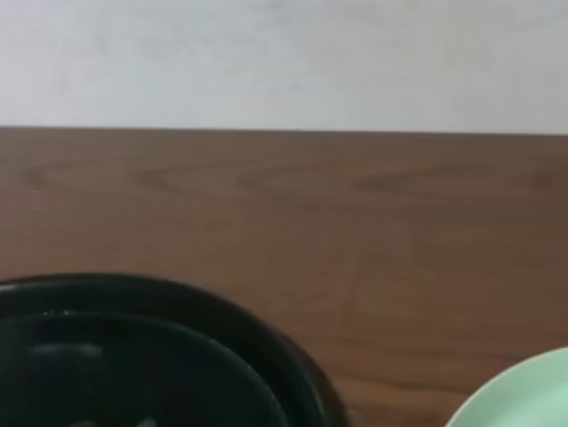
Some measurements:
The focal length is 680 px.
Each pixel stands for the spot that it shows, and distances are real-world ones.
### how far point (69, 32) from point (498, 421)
55.8 centimeters.

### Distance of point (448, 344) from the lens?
36.1 centimeters.

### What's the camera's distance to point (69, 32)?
68.3 centimeters.

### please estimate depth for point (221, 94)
66.2 centimeters.

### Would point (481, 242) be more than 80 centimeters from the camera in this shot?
No.

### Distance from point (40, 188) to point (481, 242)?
37.5 centimeters.

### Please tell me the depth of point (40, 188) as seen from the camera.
61.6 centimeters.

